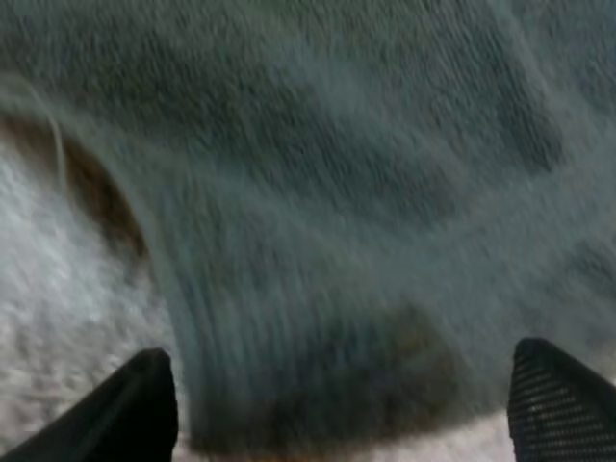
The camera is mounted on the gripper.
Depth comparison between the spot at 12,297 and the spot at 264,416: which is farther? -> The spot at 264,416.
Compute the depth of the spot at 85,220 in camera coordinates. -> Approx. 12.7 cm.
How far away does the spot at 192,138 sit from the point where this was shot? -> Approx. 13.6 cm.
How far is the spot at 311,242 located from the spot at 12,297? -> Approx. 6.7 cm.
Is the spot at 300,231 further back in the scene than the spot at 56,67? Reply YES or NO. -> YES.
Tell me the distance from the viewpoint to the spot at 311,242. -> Approx. 14.7 cm.
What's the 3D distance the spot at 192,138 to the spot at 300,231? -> Approx. 3.4 cm.
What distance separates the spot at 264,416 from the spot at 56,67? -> Approx. 9.1 cm.
